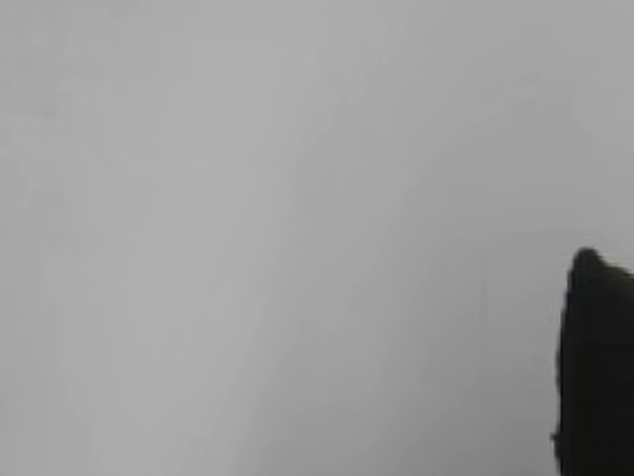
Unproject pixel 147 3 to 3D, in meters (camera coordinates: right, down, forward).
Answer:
(-0.066, -0.092, 0.419)

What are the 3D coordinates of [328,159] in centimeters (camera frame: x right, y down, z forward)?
(0.4, -2.8, 38.4)

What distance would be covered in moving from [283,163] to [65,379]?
0.339 feet

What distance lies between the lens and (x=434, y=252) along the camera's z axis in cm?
36.6

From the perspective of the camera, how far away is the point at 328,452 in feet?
1.101

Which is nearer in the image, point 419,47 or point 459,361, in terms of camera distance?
point 459,361

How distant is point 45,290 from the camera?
361 mm

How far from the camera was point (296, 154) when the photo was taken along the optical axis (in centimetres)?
38.6

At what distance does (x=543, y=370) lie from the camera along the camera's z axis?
1.139 ft

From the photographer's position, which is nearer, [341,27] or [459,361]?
[459,361]

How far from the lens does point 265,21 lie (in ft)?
1.359

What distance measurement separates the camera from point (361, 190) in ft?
1.241

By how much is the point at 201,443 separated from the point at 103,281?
0.064 metres

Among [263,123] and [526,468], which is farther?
[263,123]

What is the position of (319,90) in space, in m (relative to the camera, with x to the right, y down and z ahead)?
(0.001, -0.054, 0.398)

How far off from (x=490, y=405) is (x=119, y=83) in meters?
0.176

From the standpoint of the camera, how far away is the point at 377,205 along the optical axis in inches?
14.76

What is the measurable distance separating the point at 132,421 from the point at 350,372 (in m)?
0.068

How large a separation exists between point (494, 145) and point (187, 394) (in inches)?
5.39

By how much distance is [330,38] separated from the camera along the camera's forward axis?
1.344ft

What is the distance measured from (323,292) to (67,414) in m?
0.088
